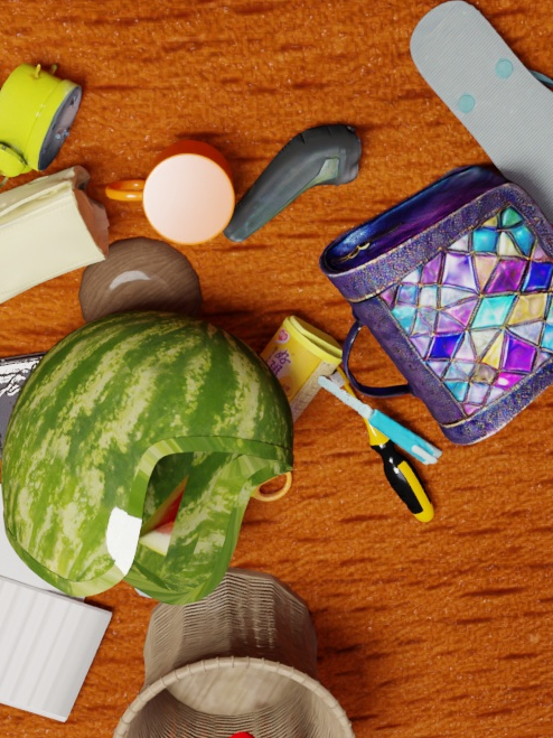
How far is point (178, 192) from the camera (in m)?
0.865
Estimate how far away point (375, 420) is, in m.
0.995
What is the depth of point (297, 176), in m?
0.911
